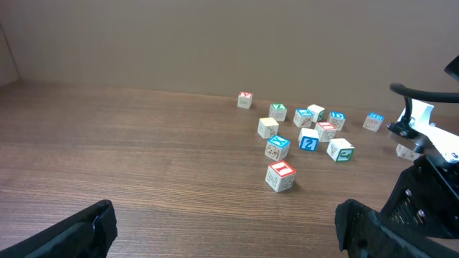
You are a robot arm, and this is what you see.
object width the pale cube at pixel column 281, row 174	46 mm
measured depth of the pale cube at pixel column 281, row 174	327 mm
